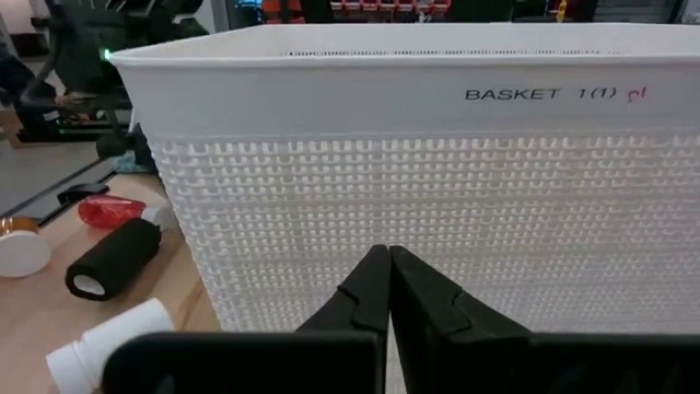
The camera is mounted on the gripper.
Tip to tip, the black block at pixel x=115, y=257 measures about 100mm.
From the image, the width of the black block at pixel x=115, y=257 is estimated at 48mm.
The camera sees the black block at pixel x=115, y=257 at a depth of 316mm.
